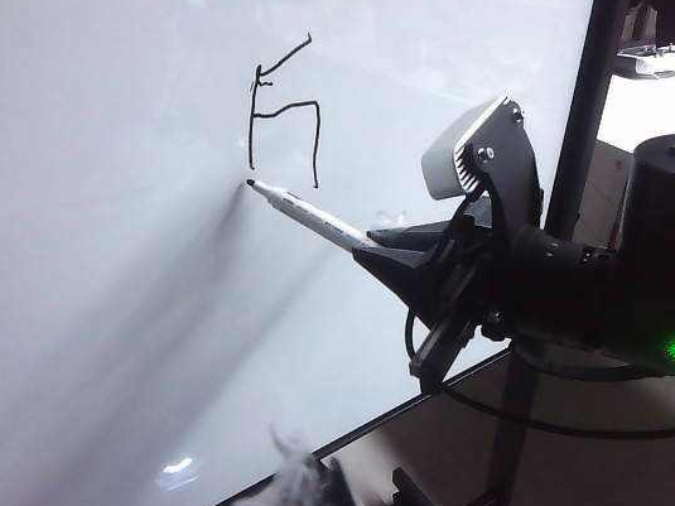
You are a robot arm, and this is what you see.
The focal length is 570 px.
Prompt: Tell me the distance from the viewpoint to the surface at (x=241, y=5). (Unit: cm)
Response: About 35.9 centimetres

Prompt: farther from camera: the surface at (x=78, y=13) or the surface at (x=506, y=454)?
Response: The surface at (x=506, y=454)

Prompt: The surface at (x=323, y=435) or the surface at (x=289, y=289), farther from camera?
Response: The surface at (x=323, y=435)

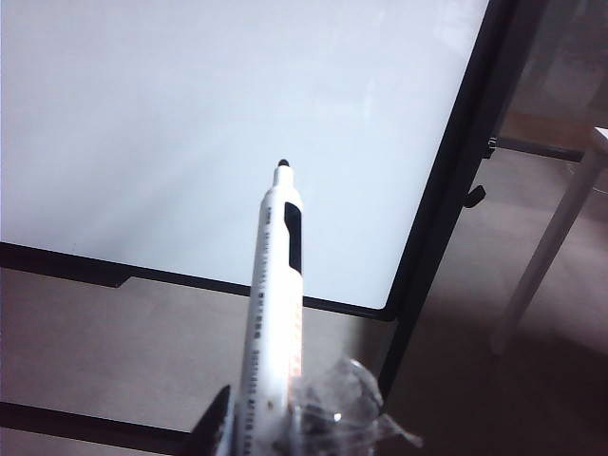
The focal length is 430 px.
Prompt: Tell me the distance from the viewpoint to the surface at (x=592, y=280). (Unit: cm)
Response: About 185.0 centimetres

Prompt: farther from camera: the surface at (x=577, y=426) or the surface at (x=143, y=294)?
Response: The surface at (x=143, y=294)

Prompt: The surface at (x=356, y=94) or the surface at (x=28, y=383), farther from camera?
Response: The surface at (x=28, y=383)

